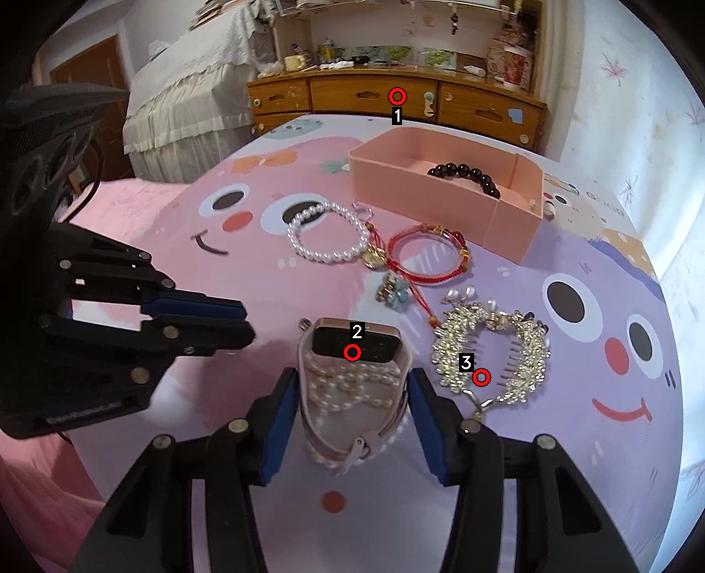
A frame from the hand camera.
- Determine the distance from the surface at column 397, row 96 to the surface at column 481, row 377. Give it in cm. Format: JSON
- {"result_cm": 93.4}
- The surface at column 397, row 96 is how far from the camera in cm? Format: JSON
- {"result_cm": 70.6}
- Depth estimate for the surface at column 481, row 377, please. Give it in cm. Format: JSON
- {"result_cm": 14.1}
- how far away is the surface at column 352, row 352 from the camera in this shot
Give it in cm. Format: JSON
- {"result_cm": 13.5}
